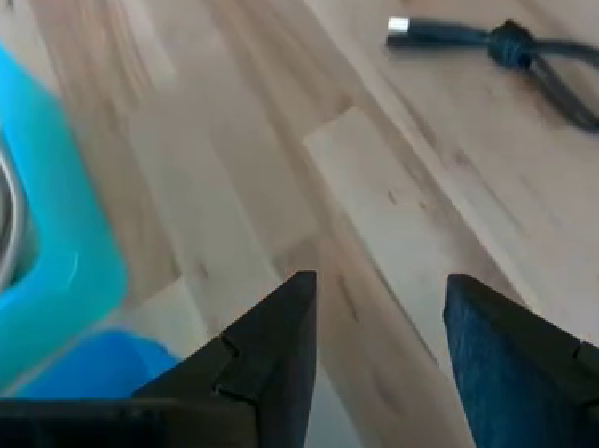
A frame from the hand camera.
Along where the gripper points, the separation between its tips and the teal bin at (7, 98) is 173 millimeters.
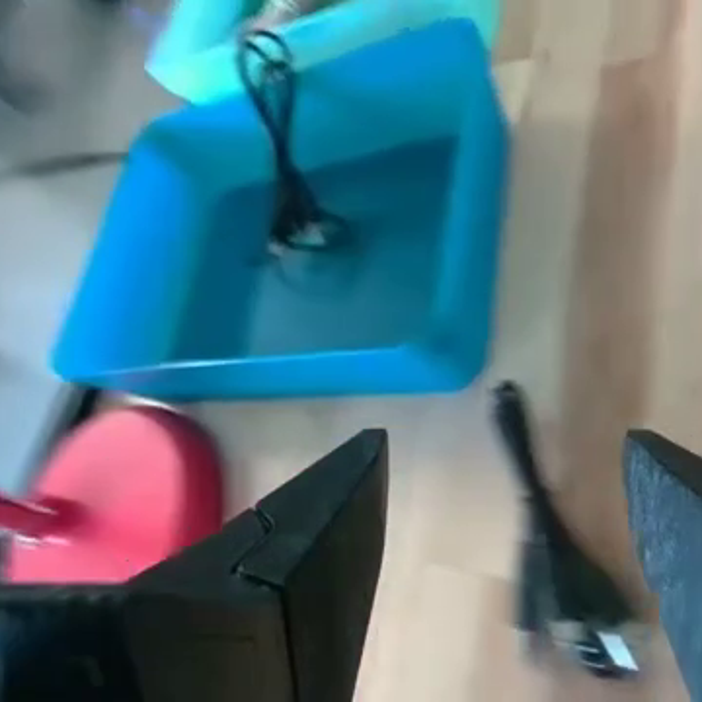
Along where the gripper points, the separation between its tips and the teal bin at (192, 67) is 386 millimeters.
